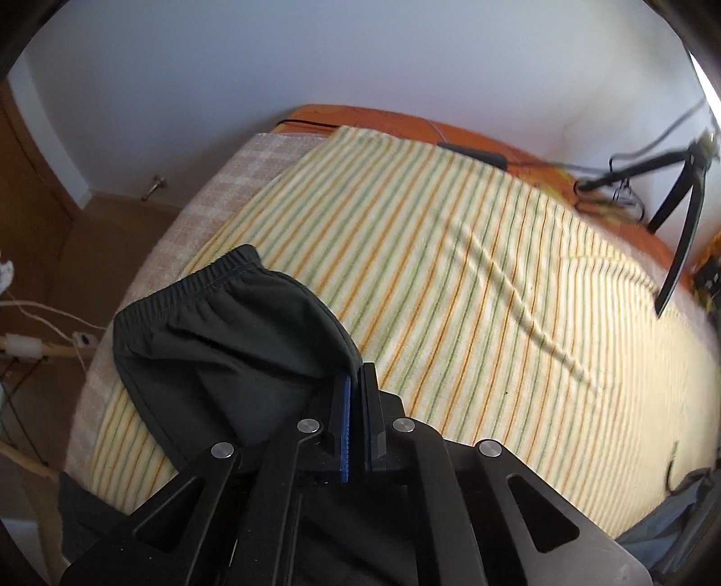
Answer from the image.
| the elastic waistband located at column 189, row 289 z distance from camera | 14.3 cm |
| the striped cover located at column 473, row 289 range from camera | 16.2 cm |
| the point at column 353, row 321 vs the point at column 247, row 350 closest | The point at column 247, row 350 |
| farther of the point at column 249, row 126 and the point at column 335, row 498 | The point at column 249, row 126 |
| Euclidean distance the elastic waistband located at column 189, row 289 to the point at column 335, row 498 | 13.5 cm |
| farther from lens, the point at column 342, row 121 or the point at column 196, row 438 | The point at column 342, row 121 |
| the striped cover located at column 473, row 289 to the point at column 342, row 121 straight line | 24.0 cm |
